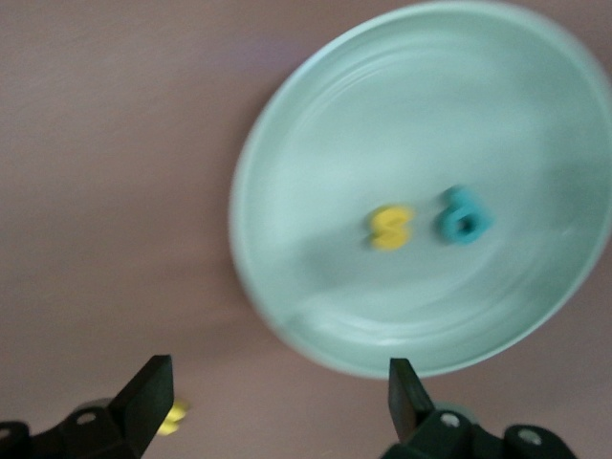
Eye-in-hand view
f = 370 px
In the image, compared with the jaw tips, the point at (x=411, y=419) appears lower.
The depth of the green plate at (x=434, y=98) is 7.3 inches.
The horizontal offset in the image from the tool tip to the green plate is 3.0 inches to the right.
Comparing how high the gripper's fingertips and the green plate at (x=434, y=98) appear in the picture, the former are lower.
